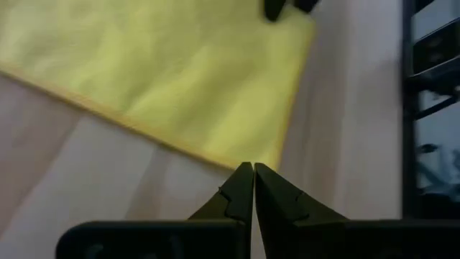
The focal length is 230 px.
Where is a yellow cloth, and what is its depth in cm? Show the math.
Pixel: (181, 67)
Opposite edges: (31, 83), (297, 83)
Size in pixels = 297 - 31 = 266 px
Real size ~ 17.0 cm
Depth = focal length * real size / size in pixels = 230 * 17.0 / 266 = 14.7 cm
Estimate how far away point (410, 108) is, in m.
0.221
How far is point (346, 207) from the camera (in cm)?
16.8
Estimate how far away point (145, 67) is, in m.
0.150
